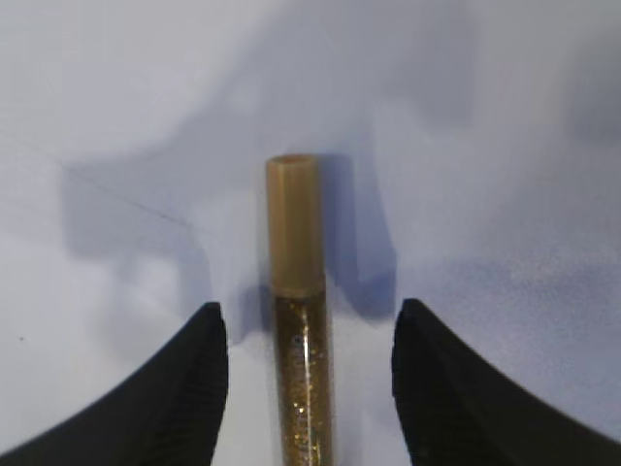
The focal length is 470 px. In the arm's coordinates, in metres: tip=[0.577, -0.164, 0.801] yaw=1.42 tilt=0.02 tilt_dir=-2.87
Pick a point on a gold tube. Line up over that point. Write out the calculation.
Gold tube: at (302, 331)
Spot straight below the gripper: (307, 314)
Error right in the image ≈ -0.002 m
Error up in the image ≈ -0.001 m
Image right, in the arm's axes = (cos(yaw), sin(yaw)) = (cos(1.42), sin(1.42)) = (0.150, 0.989)
Image up, in the arm's axes = (-sin(yaw), cos(yaw)) = (-0.989, 0.150)
Move = error right × image right + error up × image up = -0.002 × (0.150, 0.989) + (-0.001) × (-0.989, 0.150) = (0.001, -0.002) m
Target = tip + move = (0.577, -0.164) + (0.001, -0.002) = (0.578, -0.166) m
Length of the move = √(0.001² + (-0.002)²) = 0.002 m
Already lined up (within 0.02 m)? 0.002 < 0.02, so yes
